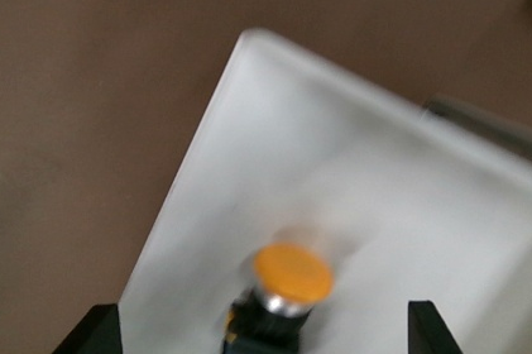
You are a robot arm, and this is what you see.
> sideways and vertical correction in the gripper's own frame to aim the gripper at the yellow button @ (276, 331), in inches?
right by 0.1 in and down by 1.7 in
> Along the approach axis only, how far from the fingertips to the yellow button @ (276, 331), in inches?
~2.6 in
